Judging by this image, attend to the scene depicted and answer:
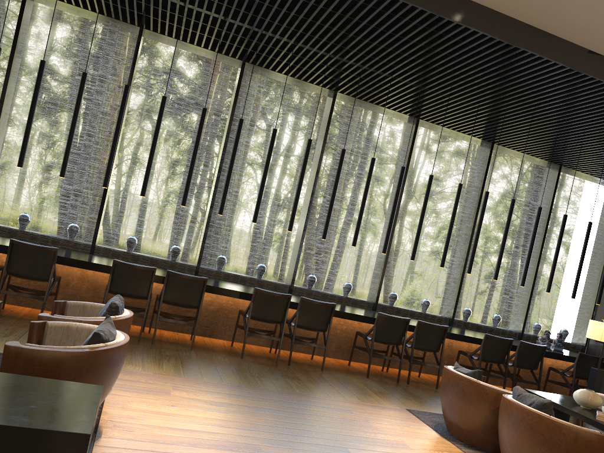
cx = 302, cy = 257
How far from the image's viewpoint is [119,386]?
4.08m

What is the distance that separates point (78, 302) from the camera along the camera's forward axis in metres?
4.15

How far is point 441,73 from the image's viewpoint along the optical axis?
661cm

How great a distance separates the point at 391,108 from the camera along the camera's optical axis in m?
8.43

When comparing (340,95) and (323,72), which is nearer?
(323,72)

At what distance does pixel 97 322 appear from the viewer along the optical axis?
3.57 m

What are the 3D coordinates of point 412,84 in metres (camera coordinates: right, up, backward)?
(1.56, 2.43, -7.35)

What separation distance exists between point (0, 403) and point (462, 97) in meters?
6.84

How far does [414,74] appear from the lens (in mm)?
6876

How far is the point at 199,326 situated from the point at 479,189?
5481 millimetres

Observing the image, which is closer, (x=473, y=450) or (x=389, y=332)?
(x=473, y=450)

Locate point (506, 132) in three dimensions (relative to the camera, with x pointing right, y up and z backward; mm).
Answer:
(3263, 1996, -8336)

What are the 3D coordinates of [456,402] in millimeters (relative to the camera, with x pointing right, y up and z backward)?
(1360, -1280, -4605)

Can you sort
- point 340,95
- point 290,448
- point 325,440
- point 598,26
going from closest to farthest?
1. point 290,448
2. point 325,440
3. point 598,26
4. point 340,95

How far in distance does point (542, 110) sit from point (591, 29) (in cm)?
191

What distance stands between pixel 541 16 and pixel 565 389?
5850 mm

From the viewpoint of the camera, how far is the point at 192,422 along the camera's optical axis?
3674mm

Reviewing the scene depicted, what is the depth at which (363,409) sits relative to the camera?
5.00 metres

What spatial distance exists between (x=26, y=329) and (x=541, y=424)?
467 cm

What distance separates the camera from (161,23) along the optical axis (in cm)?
742

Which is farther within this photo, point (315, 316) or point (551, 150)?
point (551, 150)

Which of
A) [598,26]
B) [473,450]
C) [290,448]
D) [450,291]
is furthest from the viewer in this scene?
[450,291]

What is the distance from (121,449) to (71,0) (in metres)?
6.31
